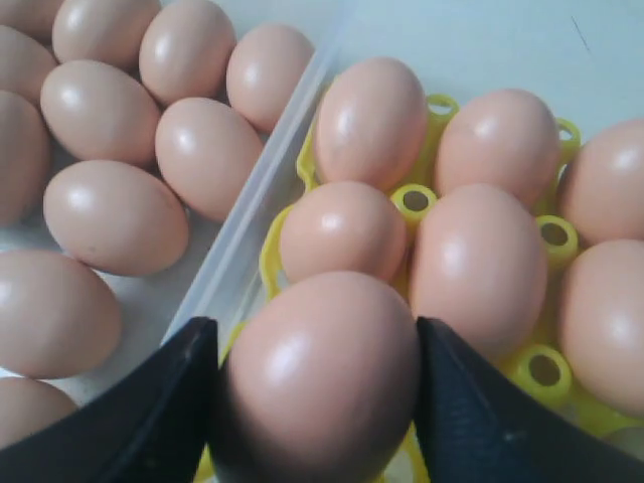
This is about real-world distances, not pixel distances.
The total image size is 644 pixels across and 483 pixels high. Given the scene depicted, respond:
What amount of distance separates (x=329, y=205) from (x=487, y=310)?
56 millimetres

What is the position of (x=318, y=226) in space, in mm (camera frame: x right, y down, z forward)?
(-1, 2, 153)

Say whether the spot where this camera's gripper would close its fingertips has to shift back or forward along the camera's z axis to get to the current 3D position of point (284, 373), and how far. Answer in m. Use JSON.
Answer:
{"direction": "back", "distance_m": 0.025}

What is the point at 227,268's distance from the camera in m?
0.16

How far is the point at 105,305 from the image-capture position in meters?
0.18

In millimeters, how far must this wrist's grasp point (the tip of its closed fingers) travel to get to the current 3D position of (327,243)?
41

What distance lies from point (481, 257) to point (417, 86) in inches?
2.74

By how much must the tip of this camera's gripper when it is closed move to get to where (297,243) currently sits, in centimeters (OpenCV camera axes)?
(-0.7, -2.5, 3.6)

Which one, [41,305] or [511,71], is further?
[511,71]

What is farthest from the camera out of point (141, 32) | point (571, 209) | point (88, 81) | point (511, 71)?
point (511, 71)

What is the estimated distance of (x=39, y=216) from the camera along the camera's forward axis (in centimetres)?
22.4

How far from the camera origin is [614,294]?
144mm

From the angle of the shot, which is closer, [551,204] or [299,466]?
[299,466]

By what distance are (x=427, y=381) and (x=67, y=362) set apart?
123 millimetres

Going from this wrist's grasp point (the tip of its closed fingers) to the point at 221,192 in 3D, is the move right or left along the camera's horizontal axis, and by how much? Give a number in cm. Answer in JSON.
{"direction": "left", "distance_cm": 3.8}

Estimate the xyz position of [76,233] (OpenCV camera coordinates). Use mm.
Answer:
(-89, 5, 182)

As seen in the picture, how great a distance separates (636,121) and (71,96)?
0.21 m

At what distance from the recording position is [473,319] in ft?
0.47

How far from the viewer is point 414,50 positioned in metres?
0.27

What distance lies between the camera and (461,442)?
86 millimetres

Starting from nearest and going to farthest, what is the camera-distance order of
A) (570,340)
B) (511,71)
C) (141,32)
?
(570,340)
(141,32)
(511,71)

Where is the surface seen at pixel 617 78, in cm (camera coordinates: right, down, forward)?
(15.5, -7.4, 26.2)

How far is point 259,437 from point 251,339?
1.9 centimetres

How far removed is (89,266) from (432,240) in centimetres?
12.7

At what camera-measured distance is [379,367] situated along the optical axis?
0.315 feet

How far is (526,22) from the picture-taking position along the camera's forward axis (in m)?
0.28

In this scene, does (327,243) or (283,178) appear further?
(283,178)
